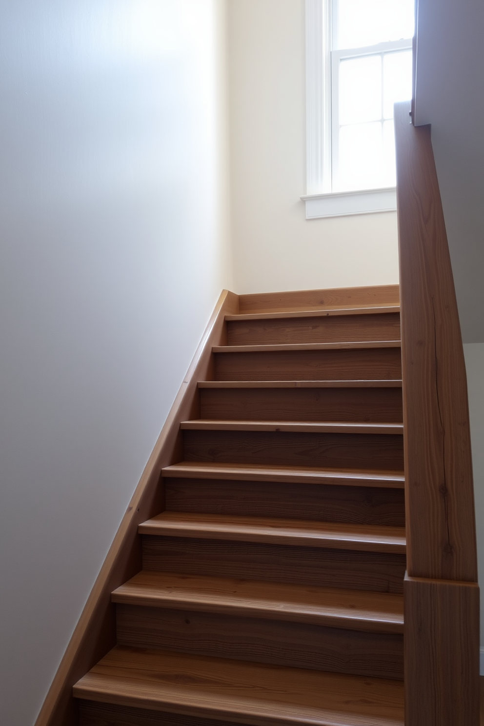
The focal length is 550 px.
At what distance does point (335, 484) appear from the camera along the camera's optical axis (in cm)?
176

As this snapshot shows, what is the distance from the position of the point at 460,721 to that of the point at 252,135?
3.28 meters

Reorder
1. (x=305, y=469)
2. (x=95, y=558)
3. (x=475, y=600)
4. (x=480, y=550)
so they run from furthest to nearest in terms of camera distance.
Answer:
(x=480, y=550) > (x=305, y=469) > (x=95, y=558) > (x=475, y=600)

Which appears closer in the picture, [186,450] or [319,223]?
[186,450]

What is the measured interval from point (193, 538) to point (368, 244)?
83.1 inches

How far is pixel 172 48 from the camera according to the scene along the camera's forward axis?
2.36 meters

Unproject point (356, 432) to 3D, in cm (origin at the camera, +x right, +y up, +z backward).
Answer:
(40, -24, -192)

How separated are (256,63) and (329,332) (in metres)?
1.90

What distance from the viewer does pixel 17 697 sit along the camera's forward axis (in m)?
1.20

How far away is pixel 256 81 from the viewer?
3408mm

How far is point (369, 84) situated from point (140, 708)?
3520 millimetres

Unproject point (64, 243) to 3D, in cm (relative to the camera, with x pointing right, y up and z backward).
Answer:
(-47, 31, -144)

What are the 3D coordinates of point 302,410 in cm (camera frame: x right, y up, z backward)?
(24, -19, -222)

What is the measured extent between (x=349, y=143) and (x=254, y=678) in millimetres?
3094

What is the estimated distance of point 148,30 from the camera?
2.10 meters

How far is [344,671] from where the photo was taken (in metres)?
1.43

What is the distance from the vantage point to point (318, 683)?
54.3 inches

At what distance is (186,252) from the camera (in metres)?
2.45

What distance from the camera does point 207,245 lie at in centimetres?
284

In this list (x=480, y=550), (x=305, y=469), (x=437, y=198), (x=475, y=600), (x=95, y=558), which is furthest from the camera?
(x=480, y=550)

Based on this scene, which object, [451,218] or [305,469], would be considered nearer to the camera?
[451,218]

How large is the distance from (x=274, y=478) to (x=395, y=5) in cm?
319

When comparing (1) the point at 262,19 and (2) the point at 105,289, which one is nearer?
(2) the point at 105,289
